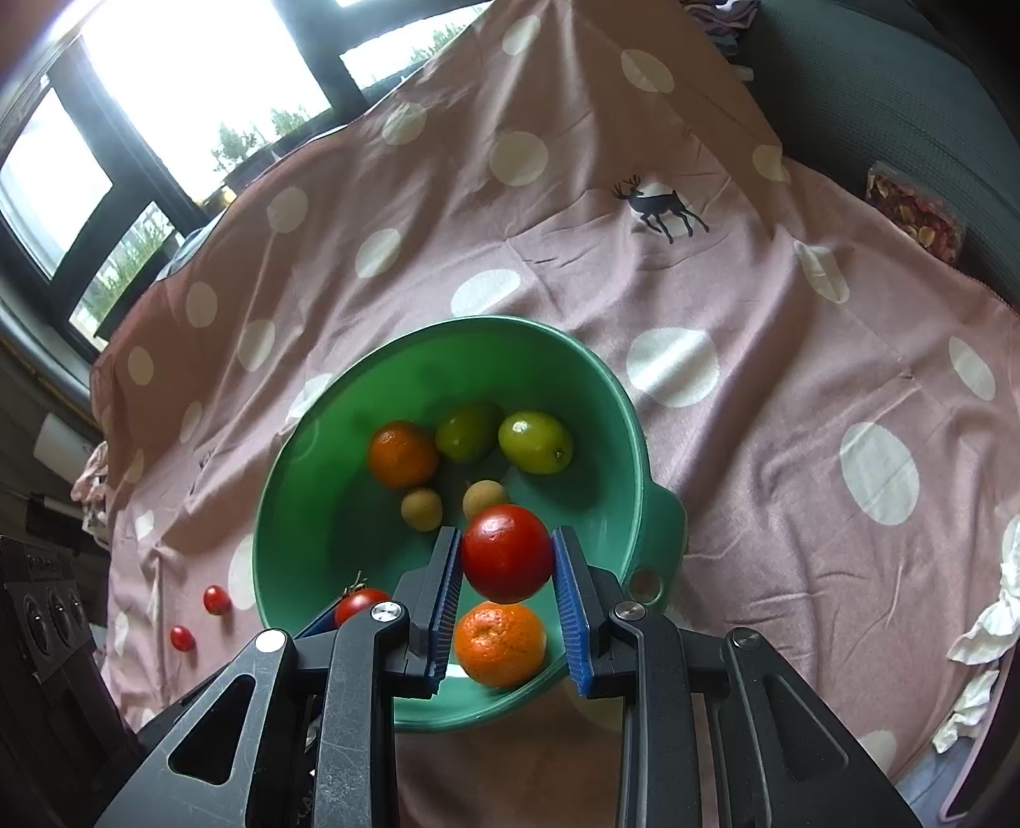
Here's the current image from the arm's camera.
For the pink cloth at (816, 381) to reach the location of the green bowl at (327, 521), what distances along the camera's left/right, up/down and forward/back are needed? Answer in inches. A rough figure will do.

13 inches to the left, 4 inches down and 1 inch forward.

On the screen, to get to the pink cloth at (816, 381), which vertical direction does the smooth red tomato at (508, 547) need to take?

Up.

To put the pink cloth at (816, 381) where the smooth red tomato at (508, 547) is, should it go right or left in the photo?

Left.

To reach the smooth red tomato at (508, 547), which is stationary, would the green bowl at (327, 521) move closer to the camera or farther from the camera?

Closer.

width of the smooth red tomato at (508, 547) less than 2 inches?

Yes.

